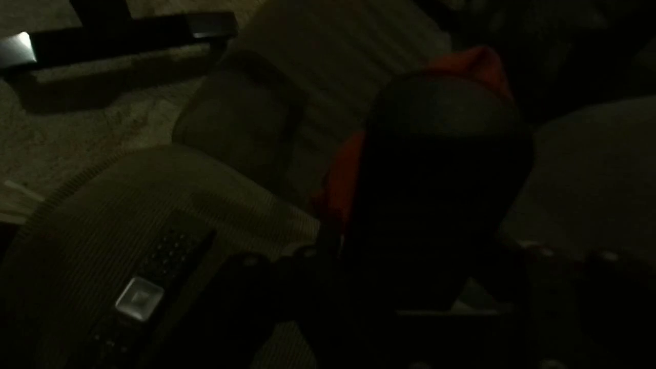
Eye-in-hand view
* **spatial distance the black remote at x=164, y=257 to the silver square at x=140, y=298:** 42 mm.
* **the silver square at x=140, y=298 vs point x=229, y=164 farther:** Point x=229, y=164.
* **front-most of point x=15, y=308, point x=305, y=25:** Point x=15, y=308.
